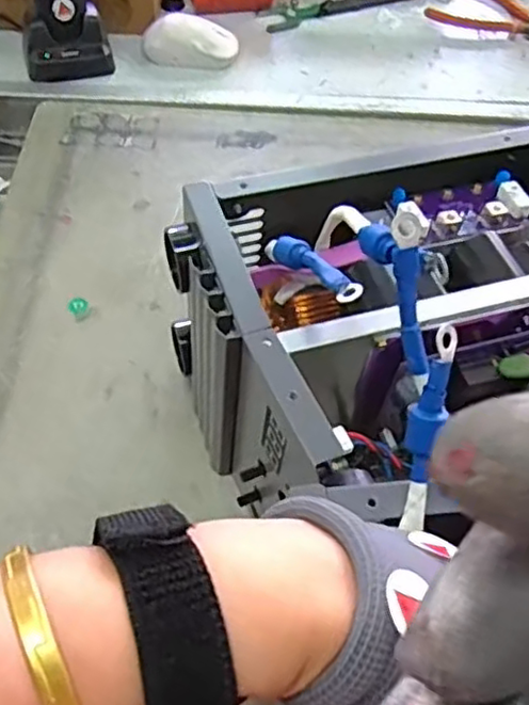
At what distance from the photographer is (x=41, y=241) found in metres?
0.542

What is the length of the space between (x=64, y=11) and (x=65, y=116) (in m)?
0.103

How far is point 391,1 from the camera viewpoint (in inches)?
30.36

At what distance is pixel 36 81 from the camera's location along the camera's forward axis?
653mm

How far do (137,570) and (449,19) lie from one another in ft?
2.491

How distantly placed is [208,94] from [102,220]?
196 mm

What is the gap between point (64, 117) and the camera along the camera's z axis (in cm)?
63.4

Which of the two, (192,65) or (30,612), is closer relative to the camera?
(30,612)

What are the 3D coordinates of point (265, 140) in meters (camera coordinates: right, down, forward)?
(0.000, -0.198, 0.627)

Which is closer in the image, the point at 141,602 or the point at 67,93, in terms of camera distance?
the point at 141,602

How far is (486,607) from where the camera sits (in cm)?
9.6

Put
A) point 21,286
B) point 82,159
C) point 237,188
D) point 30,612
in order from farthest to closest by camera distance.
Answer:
point 82,159 > point 21,286 > point 237,188 > point 30,612

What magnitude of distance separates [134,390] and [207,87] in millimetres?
357

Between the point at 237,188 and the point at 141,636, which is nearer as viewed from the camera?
the point at 141,636

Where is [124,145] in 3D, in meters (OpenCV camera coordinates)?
(-0.131, -0.193, 0.620)

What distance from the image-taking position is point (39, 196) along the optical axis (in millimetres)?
573

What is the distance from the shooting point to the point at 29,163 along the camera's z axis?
23.66 inches

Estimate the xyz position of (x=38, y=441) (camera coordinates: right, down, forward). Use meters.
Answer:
(-0.150, 0.059, 0.438)

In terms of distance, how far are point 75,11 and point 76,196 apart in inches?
8.17

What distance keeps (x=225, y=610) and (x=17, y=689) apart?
1.93 inches

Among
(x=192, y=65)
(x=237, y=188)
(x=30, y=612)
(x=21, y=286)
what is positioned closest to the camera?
(x=30, y=612)

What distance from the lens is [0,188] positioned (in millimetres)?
614

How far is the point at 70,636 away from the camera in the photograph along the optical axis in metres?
0.149
